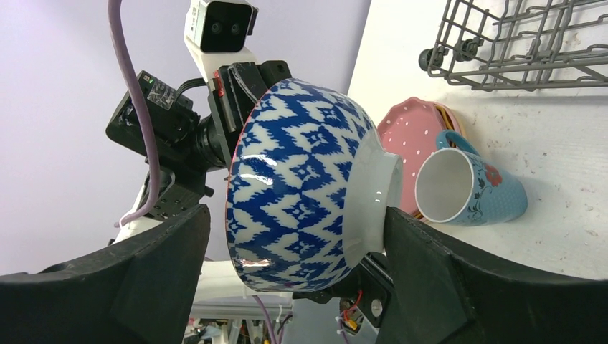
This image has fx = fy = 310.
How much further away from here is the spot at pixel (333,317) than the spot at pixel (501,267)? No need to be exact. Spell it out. sixty-one centimetres
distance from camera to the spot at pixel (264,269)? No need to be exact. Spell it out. thirteen centimetres
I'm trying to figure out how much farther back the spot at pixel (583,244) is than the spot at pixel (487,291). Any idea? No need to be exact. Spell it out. twenty-three centimetres
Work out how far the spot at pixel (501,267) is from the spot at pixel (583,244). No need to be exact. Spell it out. thirty-one centimetres
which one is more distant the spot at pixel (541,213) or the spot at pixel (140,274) the spot at pixel (541,213)
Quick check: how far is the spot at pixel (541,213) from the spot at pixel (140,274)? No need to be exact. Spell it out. thirty-nine centimetres
